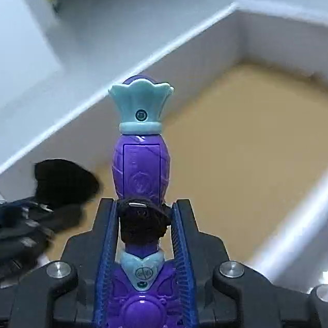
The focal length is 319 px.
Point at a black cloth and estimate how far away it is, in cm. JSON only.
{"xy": [65, 183], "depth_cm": 22.9}
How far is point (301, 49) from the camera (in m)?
0.395
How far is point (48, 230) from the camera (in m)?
0.202
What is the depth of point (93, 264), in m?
0.084
